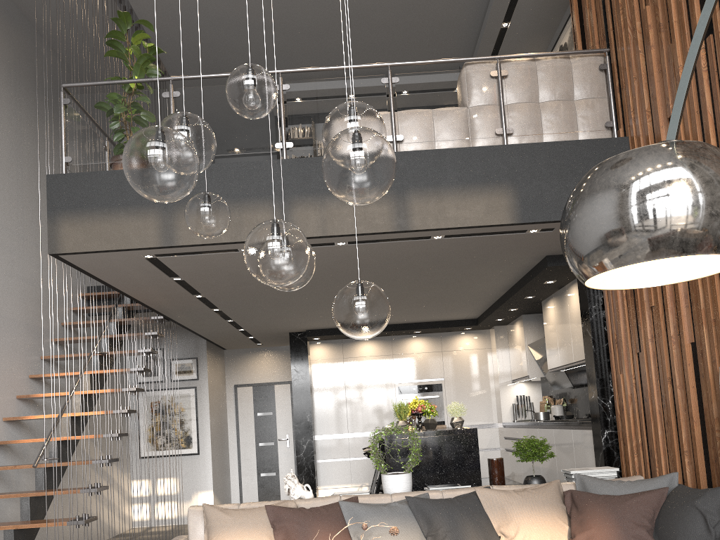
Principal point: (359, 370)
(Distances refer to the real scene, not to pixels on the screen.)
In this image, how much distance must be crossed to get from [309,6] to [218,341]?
4617 millimetres

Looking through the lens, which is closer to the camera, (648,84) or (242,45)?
(648,84)

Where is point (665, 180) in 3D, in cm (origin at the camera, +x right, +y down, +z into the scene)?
(47, -29, 95)

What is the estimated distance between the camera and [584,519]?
349 centimetres

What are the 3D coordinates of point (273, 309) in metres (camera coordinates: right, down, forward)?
(-1.00, -0.70, 7.11)

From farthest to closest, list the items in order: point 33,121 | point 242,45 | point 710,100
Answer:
1. point 242,45
2. point 33,121
3. point 710,100

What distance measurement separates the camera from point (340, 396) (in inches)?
359

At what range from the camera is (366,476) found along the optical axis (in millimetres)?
9022

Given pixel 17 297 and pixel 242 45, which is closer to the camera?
pixel 17 297

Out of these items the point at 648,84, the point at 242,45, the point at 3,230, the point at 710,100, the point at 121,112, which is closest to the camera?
the point at 710,100

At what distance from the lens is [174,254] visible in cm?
473

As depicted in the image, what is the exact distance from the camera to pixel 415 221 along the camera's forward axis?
4.50 m

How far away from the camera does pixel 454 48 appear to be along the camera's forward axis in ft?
25.8

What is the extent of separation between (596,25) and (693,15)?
1.58 meters

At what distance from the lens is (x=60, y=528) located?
22.2 feet

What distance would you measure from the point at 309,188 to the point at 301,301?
2.32m

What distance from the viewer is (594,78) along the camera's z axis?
15.3ft

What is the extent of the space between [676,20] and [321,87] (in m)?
2.41

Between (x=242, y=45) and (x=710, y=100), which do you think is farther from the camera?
(x=242, y=45)

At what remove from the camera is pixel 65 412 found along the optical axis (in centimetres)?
706

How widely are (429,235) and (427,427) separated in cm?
213

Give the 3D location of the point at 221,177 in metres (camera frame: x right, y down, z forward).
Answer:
(-1.02, -1.42, 4.53)

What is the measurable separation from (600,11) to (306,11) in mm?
3460
